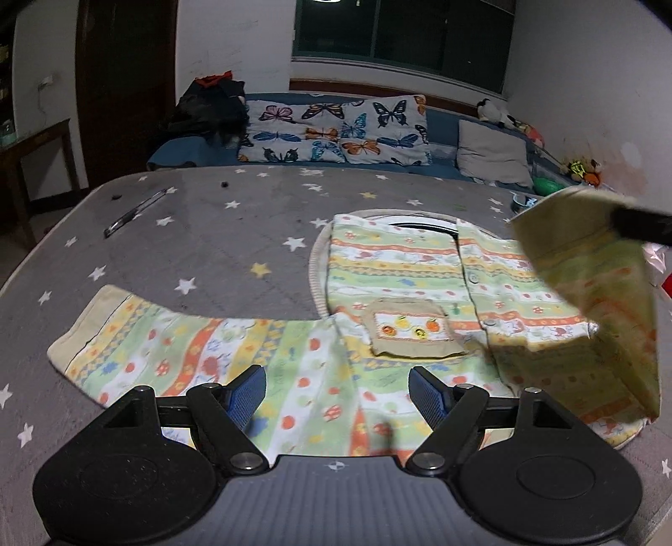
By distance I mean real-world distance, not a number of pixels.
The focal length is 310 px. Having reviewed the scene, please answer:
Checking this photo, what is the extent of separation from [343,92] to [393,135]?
1.978 feet

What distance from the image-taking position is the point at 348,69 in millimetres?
2034

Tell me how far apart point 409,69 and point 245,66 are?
1.424m

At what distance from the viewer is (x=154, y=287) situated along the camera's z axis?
267 millimetres

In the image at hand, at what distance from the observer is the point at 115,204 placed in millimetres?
404

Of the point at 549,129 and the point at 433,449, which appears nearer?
the point at 433,449

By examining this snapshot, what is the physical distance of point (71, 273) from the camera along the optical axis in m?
0.269

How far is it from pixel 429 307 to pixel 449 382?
8.7 cm

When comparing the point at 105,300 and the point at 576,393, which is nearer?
the point at 576,393

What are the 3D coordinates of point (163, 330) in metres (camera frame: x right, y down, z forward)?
(-0.137, 0.027, 0.217)

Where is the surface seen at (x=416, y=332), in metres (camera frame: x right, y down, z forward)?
(0.066, 0.031, 0.256)

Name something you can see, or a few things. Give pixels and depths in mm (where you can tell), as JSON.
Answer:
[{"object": "blue sofa", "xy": [441, 122], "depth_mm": 1815}, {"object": "dark window", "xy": [402, 38]}]

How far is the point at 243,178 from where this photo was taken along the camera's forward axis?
0.495m

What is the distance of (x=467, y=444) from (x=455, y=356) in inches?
7.13

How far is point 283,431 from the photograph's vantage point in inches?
6.95

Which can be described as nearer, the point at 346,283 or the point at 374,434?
the point at 374,434

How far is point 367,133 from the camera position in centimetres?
171.1

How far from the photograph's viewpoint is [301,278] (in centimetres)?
29.9
